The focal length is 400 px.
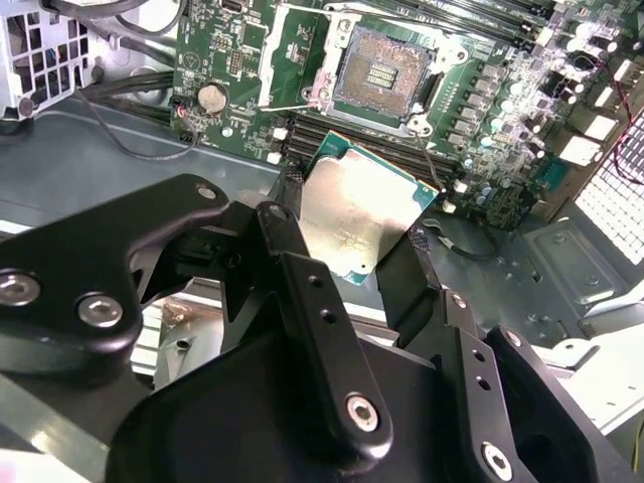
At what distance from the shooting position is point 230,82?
288 mm

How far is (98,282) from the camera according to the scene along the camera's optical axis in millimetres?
67

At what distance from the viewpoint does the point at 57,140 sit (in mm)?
267

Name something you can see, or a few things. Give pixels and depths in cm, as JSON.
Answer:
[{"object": "cpu cover", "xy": [288, 49], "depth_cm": 27.4}]

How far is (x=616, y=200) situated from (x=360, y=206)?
21.3 cm

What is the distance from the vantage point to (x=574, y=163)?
0.299m

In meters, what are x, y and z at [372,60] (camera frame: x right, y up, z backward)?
(0.036, 0.123, -0.273)

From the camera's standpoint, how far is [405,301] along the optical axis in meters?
0.134

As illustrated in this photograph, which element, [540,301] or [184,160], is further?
[184,160]

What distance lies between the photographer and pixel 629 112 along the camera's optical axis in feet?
0.792

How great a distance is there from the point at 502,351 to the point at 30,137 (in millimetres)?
301

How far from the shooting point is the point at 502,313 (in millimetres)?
260

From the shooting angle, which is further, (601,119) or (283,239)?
(601,119)

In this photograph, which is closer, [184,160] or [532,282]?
[532,282]

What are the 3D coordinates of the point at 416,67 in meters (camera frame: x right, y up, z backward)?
(0.066, 0.119, -0.275)

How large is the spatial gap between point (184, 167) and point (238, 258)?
0.662 feet

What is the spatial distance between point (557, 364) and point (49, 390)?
0.835 ft

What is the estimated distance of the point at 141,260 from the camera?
0.082 m
